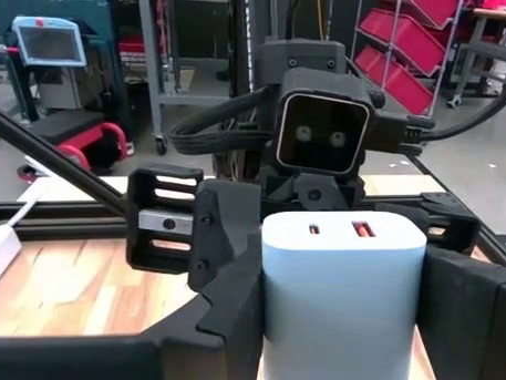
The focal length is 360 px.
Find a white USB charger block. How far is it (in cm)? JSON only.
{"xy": [342, 298], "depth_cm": 8.6}
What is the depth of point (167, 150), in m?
2.140
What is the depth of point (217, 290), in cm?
7.4
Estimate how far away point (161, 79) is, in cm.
212.5
